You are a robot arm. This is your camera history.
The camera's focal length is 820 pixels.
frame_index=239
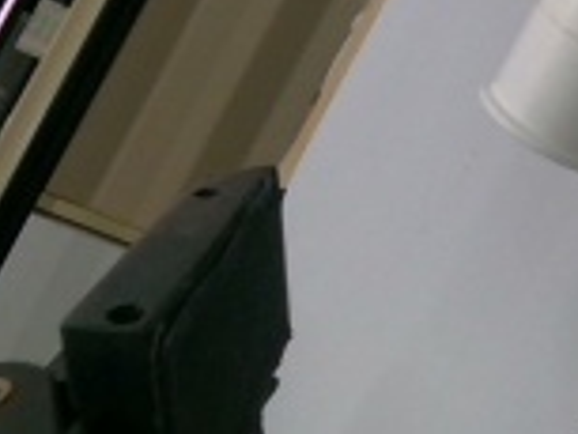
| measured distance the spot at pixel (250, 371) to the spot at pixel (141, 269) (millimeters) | 19 |
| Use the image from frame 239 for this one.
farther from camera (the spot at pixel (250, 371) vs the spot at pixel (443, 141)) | spot at pixel (443, 141) |
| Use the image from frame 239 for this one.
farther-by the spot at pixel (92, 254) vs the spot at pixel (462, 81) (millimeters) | 1125 |
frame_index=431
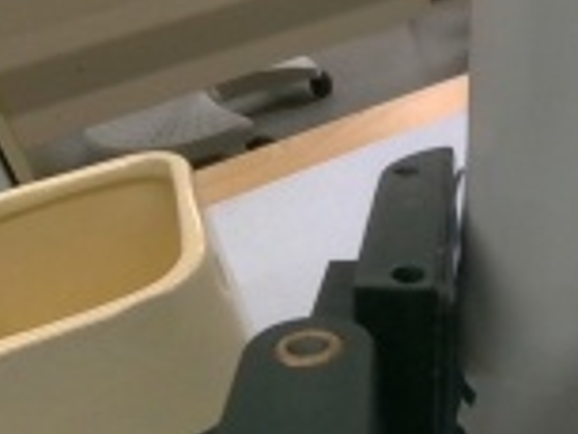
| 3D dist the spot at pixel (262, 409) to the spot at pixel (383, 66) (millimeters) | 2207 |
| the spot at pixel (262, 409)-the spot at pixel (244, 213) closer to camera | spot at pixel (262, 409) |
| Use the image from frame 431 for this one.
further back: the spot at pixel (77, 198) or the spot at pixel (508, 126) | spot at pixel (77, 198) |
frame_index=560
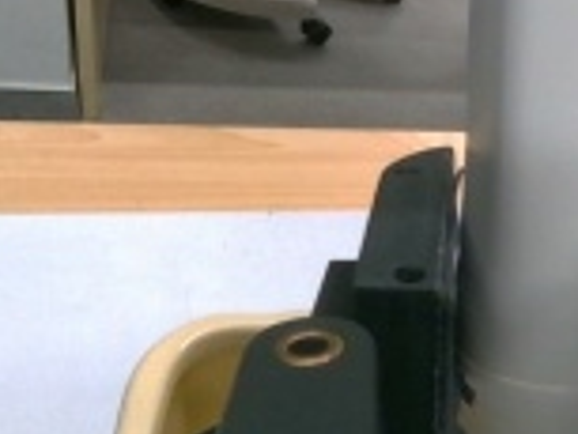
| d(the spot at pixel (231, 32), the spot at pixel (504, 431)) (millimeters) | 1728 |
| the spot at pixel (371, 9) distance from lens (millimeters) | 1944 |
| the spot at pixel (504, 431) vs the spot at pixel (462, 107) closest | spot at pixel (504, 431) |
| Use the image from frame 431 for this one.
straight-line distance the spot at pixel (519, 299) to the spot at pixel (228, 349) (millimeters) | 119 |
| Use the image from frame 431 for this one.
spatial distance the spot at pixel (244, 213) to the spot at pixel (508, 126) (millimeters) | 360 |
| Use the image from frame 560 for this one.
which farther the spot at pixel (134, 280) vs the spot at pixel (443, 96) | spot at pixel (443, 96) |
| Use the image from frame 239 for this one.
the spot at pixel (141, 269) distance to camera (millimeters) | 82 |
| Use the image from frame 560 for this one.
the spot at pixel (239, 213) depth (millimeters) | 352 |
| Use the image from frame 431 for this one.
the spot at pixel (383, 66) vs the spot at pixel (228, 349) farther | spot at pixel (383, 66) |
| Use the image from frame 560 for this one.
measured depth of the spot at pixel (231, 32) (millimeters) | 1766 |
